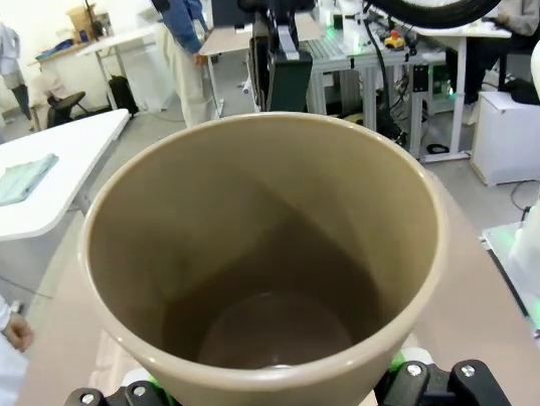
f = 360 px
Relative to point 72,359, how far back does point 468,110 sit? Answer in mm. Answer in a sentence.
Seen from the camera, point 468,110 lies further off than point 72,359 by about 1945 mm.
In the actual world, point 468,110 is how far from point 19,257? Answer in mm. Answer in a sentence.
The vector from point 468,110 to point 19,257 has a length of 3127 mm.
the depth at point 517,378? Answer in mm. Answer in a sentence.
The camera sees point 517,378 at a depth of 280 mm.
Please report the distance between the lens and point 263,14. Answer in mm. Answer in a sentence.
The estimated depth of point 263,14 from the camera is 248 mm.
Give me the difference in range between point 19,257 and point 70,282, the first being farther. Answer in mm. Answer in a sentence.
Behind point 70,282, at a greater camera distance, sits point 19,257, by 1361 mm.
At what distance from the camera does point 400,118 appear? Answer in mm. Answer in a sentence.
From the lens, point 400,118 is about 2080 mm away.
